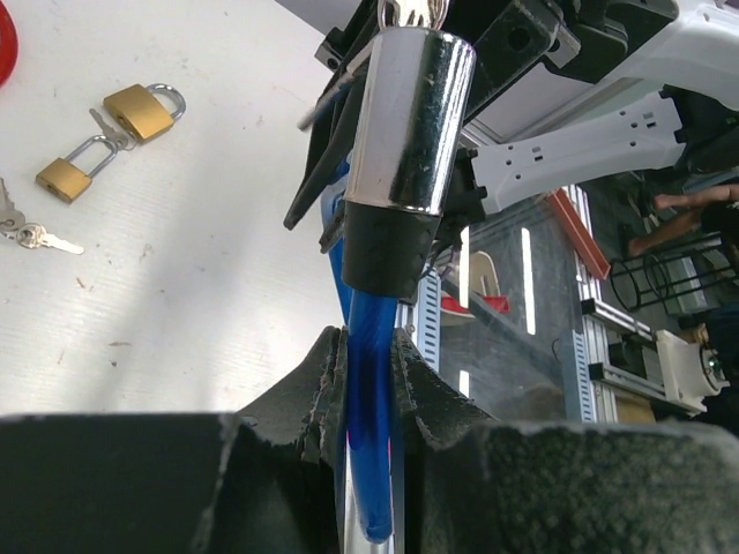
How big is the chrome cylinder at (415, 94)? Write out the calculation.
Actual span ≈ 3.9 cm
Opposite edges: (395, 208), (428, 29)
Span in pixels = sqrt((428 - 395)^2 + (208 - 29)^2) = 182 px
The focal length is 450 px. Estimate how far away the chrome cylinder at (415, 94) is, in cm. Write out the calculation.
Distance from the camera = focal length * actual span / span in pixels = 450 * 3.9 / 182 = 9.6 cm
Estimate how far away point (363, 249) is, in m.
0.111
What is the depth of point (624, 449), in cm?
3.3
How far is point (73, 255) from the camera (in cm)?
36.2
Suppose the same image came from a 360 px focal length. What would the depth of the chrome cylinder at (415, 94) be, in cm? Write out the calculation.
Distance from the camera = focal length * actual span / span in pixels = 360 * 3.9 / 182 = 7.7 cm
